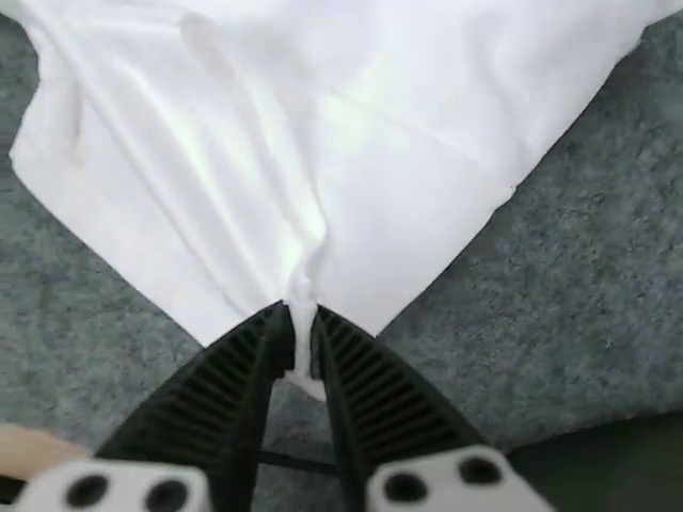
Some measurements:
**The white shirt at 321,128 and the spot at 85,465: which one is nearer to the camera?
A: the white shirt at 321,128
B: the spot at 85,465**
B

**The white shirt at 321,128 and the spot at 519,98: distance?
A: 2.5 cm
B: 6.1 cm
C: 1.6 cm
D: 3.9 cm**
B

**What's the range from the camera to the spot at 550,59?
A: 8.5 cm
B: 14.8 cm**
B

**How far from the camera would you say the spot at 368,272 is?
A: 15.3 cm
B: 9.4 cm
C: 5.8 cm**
A

